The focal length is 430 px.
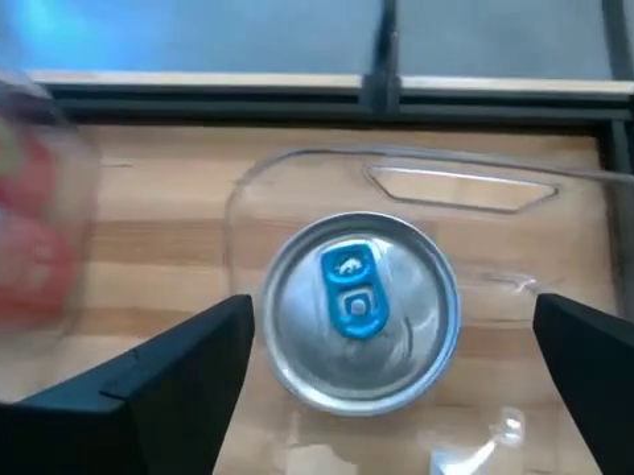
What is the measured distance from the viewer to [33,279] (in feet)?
0.790

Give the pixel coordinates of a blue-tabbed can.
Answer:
(359, 310)

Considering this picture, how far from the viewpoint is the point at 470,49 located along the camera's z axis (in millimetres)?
1278

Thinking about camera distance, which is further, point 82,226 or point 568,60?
point 568,60

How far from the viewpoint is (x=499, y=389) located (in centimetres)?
22.1

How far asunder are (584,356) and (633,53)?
1562 millimetres

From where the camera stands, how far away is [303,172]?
0.276 meters

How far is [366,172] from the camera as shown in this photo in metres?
0.270

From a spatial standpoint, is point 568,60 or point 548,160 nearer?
point 548,160

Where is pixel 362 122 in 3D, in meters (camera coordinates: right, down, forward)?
(0.030, -0.075, 0.277)

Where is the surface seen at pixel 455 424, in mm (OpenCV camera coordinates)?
(73, 99, 219)

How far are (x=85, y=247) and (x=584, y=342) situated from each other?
11.07 inches

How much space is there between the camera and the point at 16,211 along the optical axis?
0.780 feet

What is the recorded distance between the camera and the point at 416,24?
133.1 centimetres

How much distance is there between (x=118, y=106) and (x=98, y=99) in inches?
0.61

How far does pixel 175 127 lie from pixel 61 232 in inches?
3.78

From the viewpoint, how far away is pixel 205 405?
0.270ft

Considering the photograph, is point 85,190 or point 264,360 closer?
point 264,360
